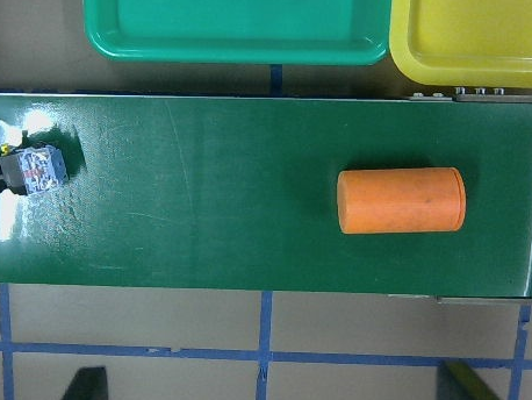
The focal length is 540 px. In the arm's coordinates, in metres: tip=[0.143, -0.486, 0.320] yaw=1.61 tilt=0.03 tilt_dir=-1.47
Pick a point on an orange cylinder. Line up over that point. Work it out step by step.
Orange cylinder: pixel (416, 199)
Where the gripper would land: (256, 218)
Offset right in the picture ~ 0.113 m
Offset up in the picture ~ 0.017 m
Picture right, in the arm's axes = (cos(yaw), sin(yaw)) = (cos(1.61), sin(1.61)) = (-0.039, 0.999)
Picture up, in the arm's axes = (-sin(yaw), cos(yaw)) = (-0.999, -0.039)
Move = offset right * picture right + offset up * picture up = 0.113 * (-0.039, 0.999) + 0.017 * (-0.999, -0.039) = (-0.021, 0.112) m
New position = tip + move = (0.143, -0.486) + (-0.021, 0.112) = (0.122, -0.374) m
Length of the move = sqrt((-0.021)**2 + 0.112**2) = 0.114 m
Lined up before moving (within 0.02 m)? 0.114 >= 0.02, so no
